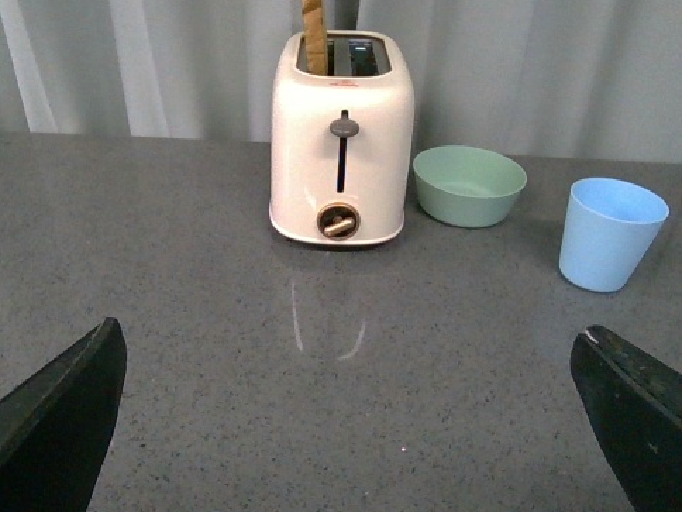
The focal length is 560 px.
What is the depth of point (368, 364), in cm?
42.5
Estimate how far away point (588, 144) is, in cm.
74.0
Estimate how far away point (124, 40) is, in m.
0.711
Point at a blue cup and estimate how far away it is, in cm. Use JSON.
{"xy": [591, 254], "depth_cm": 48.8}
